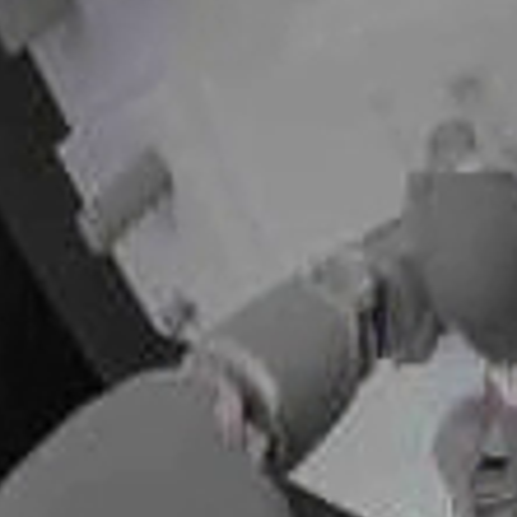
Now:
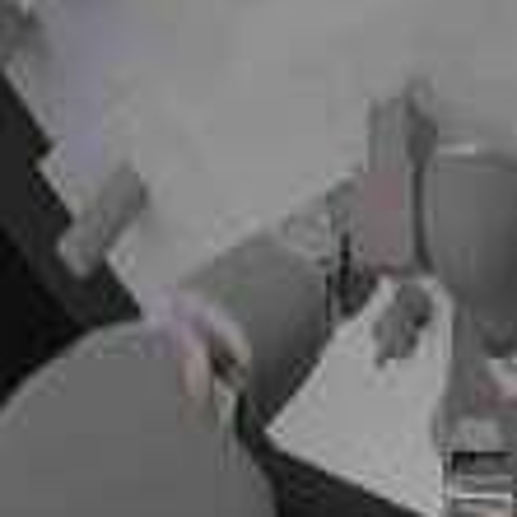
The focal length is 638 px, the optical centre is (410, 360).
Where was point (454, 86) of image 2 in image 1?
[509, 87]
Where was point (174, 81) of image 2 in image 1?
[215, 68]
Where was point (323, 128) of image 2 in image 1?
[367, 122]
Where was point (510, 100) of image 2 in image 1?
out of view
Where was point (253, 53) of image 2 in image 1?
[303, 45]
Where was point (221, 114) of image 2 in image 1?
[260, 104]
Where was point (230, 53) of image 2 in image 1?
[278, 44]
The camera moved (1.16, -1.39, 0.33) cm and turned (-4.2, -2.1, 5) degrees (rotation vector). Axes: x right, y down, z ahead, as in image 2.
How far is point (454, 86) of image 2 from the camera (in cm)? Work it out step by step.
Same point in image 1: (509, 87)
Lens distortion: too large to triangulate
Estimated depth ≈ 12.0 cm
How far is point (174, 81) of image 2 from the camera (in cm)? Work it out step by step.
Same point in image 1: (215, 68)
Lens distortion: too large to triangulate
Estimated depth ≈ 19.0 cm
